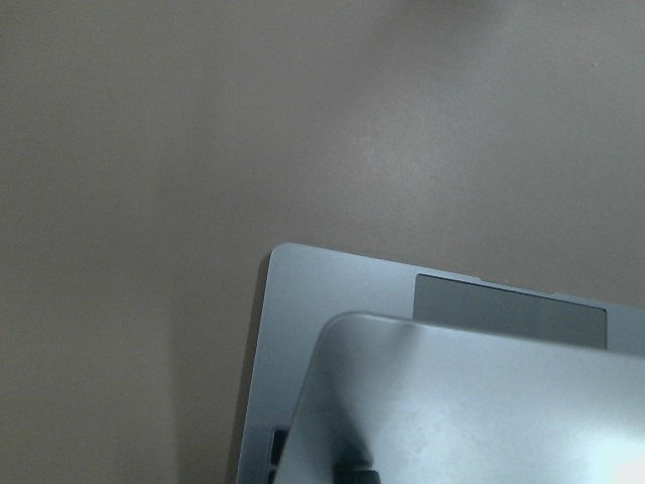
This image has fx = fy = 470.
In this picture, how far from the camera is the surface at (x=490, y=157)? (Unit: m)
0.319
From where the camera stands, is the surface at (x=38, y=397) or the surface at (x=140, y=68) closer?
surface at (x=38, y=397)
What's the range from the camera to the surface at (x=213, y=221)? (Unit: m)
0.261
Check whether the surface at (x=323, y=337) lies at a greater depth than the surface at (x=559, y=123). True or false?
false
Judging from the image, how far is the surface at (x=38, y=397) from the surface at (x=140, y=68)? (Unit: m)
0.181
Depth estimate for the surface at (x=624, y=52), please. (Unit: m)
0.370
What's the 3D distance the surface at (x=323, y=337) to the surface at (x=213, y=221)? (Unit: m)
0.114
